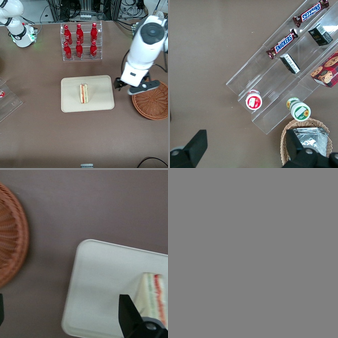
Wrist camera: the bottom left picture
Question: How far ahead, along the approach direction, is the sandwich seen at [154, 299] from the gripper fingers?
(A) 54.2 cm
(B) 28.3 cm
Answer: (B)

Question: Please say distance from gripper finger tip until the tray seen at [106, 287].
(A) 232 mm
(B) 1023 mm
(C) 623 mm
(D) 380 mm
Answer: (D)

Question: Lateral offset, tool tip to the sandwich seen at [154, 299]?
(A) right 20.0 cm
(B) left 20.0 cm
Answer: (A)

